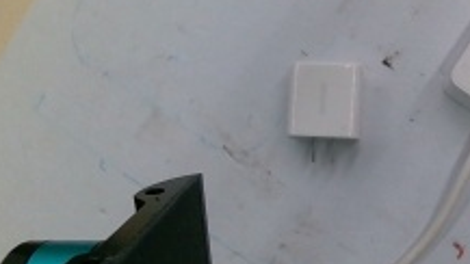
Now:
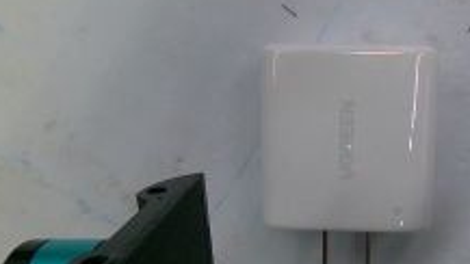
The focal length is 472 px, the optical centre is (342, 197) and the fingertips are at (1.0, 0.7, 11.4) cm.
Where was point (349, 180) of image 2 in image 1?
[323, 114]
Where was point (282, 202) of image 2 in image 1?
[295, 123]
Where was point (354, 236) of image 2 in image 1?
[326, 148]
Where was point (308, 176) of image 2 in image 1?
[307, 112]
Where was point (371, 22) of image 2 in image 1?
[339, 58]
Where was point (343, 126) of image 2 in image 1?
[322, 93]
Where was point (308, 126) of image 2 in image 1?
[308, 93]
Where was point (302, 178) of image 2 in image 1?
[304, 113]
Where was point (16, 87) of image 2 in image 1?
[179, 84]
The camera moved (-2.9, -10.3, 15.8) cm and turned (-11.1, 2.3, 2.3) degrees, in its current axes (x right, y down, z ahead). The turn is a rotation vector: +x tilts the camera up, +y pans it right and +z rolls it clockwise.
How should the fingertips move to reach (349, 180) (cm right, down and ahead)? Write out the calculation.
Same point in image 1: (323, 114)
Lens distortion: small
Without the rotation = (323, 114) rotated by (11.1, -2.3, -2.3) degrees = (297, 16)
Parallax in y = 16 - 180 = -164 px
Pixels from centre = 16 - 197 = -181 px
Depth = (focal length * move down - pixels from centre * move ahead) / parallax = (472 * (-10.3) - (-181) * 15.8) / (-164) = (-4861.6 - (-2859.8)) / (-164) = -2001.8 / (-164) = 12.2 cm
Right of the camera = (x - centre x) * depth / focal length = (349 - 342) * 12.2 / 472 = 0.2 cm
Down from the camera = (y - centre y) * depth / focal length = (180 - 197) * 12.2 / 472 = -0.4 cm
Offset = (right, down, depth) - fingertips = (0.2, -0.4, 12.2) - (1.0, 0.7, 11.4) = (-0.8, -1.1, 0.8) cm
Between the fingers? maybe
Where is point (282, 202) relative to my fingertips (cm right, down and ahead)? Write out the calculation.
Same point in image 1: (295, 123)
Lens distortion: small
Without the rotation = (295, 123) rotated by (11.1, -2.3, -2.3) degrees = (268, 27)
Parallax in y = 27 - 202 = -175 px
Pixels from centre = 27 - 197 = -170 px
Depth = (focal length * move down - pixels from centre * move ahead) / parallax = (472 * (-10.3) - (-170) * 15.8) / (-175) = (-4861.6 - (-2686)) / (-175) = -2175.6 / (-175) = 12.4 cm
Right of the camera = (x - centre x) * depth / focal length = (282 - 342) * 12.4 / 472 = -1.6 cm
Down from the camera = (y - centre y) * depth / focal length = (202 - 197) * 12.4 / 472 = 0.1 cm
Offset = (right, down, depth) - fingertips = (-1.6, 0.1, 12.4) - (1.0, 0.7, 11.4) = (-2.6, -0.6, 1.0) cm
Between the fingers? maybe
